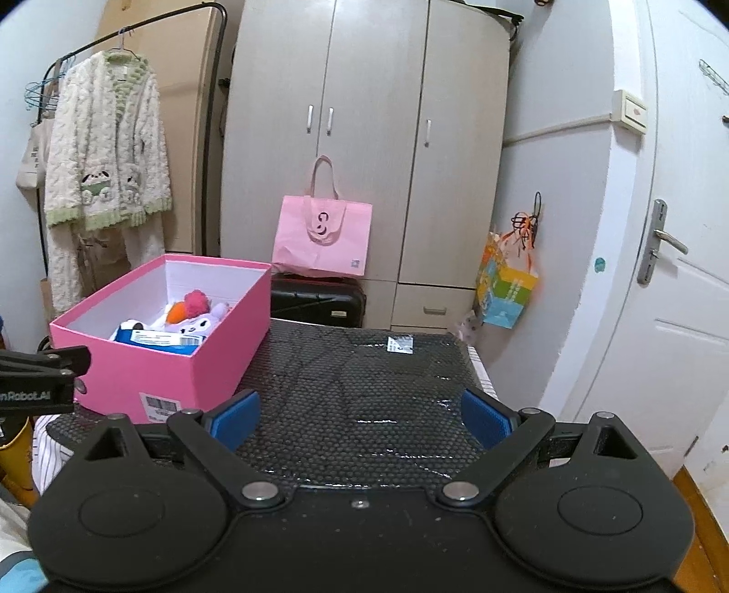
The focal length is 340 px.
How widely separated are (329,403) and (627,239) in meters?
0.760

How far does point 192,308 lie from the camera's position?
1.536 ft

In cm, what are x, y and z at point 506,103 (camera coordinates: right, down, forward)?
(57.4, -83.2, 103.9)

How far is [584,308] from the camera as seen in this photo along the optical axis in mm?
685

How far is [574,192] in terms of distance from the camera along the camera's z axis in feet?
2.305

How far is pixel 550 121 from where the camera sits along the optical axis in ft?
2.634

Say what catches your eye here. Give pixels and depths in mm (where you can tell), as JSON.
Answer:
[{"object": "black suitcase", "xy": [319, 301], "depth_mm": 1086}, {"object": "pink tote bag", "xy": [324, 237], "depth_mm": 1107}, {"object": "door", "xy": [675, 274]}, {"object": "grey wardrobe", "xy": [365, 137], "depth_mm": 1084}, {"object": "bare mat", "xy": [365, 388], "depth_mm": 436}]

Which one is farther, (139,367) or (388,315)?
(388,315)

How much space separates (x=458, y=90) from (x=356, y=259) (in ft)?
2.489

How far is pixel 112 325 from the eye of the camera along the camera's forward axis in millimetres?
385

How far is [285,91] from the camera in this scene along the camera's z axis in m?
0.990

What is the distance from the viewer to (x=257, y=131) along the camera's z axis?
3.425ft

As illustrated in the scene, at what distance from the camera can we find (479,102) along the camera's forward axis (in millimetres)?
1039

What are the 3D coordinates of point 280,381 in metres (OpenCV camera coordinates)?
(-0.101, 0.084, 0.430)

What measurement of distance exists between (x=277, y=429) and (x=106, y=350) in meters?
0.197

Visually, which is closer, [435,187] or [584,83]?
[584,83]

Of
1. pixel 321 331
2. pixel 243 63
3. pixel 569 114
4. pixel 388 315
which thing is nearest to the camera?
pixel 321 331

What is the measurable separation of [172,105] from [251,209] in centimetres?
61.5
